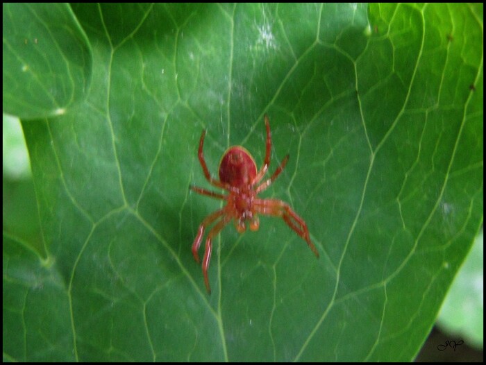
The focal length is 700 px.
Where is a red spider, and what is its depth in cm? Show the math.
Position in the image: (242, 198)
Opposite edges: (210, 292), (266, 114)
Size in pixels = √((266 - 210)² + (292 - 114)²) = 187 px
Physical size ≈ 1.7 cm
Depth = focal length · physical size / size in pixels = 700 · 1.7 / 187 = 6.4 cm
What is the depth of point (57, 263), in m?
0.06
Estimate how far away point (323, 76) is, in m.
0.06
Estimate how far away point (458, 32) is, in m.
0.05
